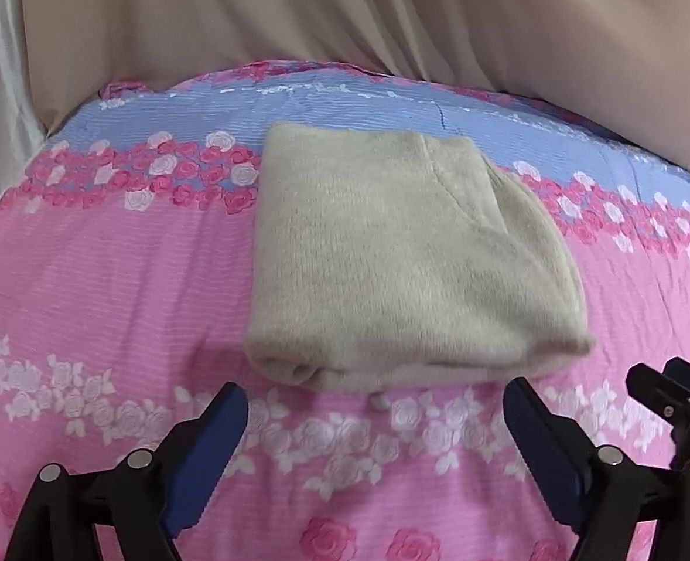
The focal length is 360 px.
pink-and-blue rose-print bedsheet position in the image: [362, 535]
